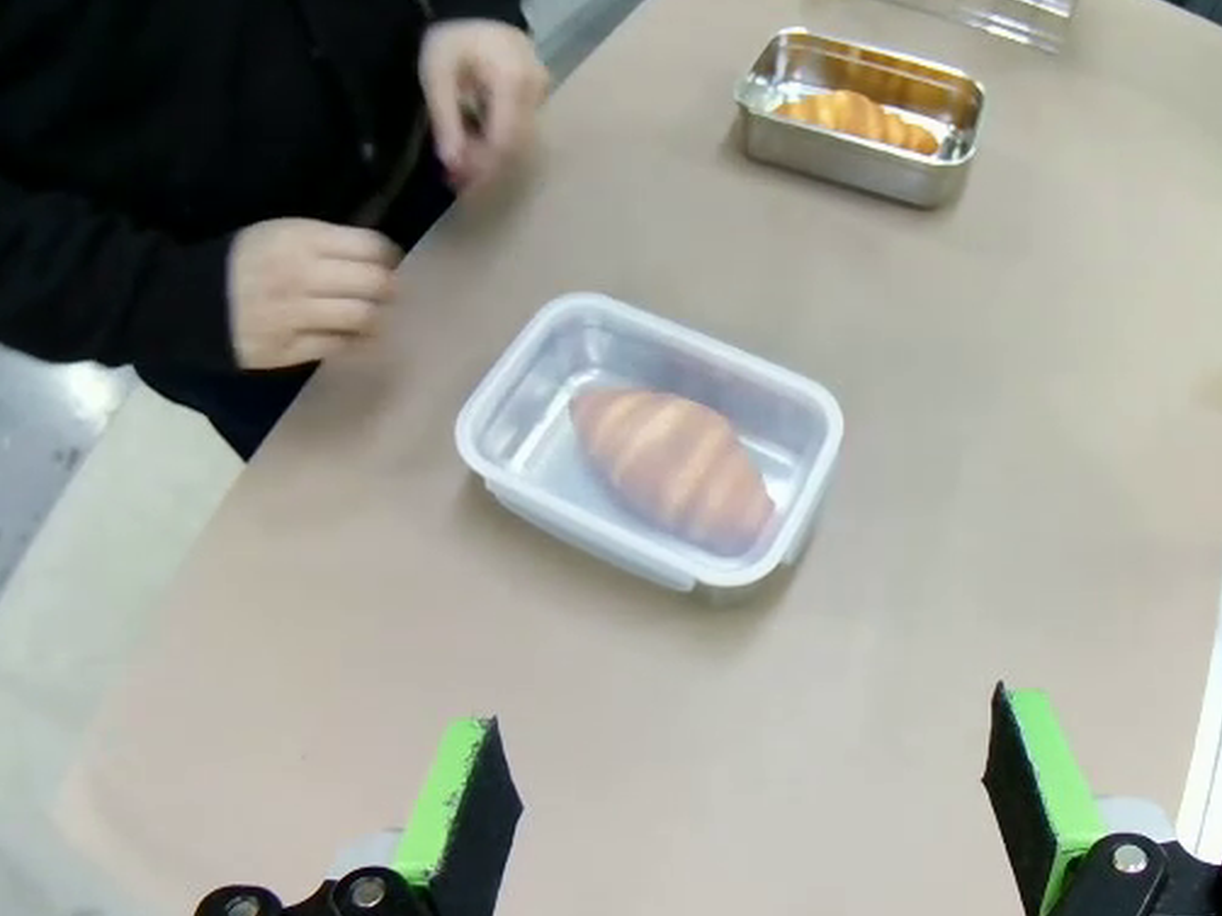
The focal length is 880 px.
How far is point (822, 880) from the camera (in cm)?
40.5
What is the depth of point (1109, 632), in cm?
47.9
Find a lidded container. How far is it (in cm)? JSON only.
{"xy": [652, 433], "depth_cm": 48.0}
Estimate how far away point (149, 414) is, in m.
1.582
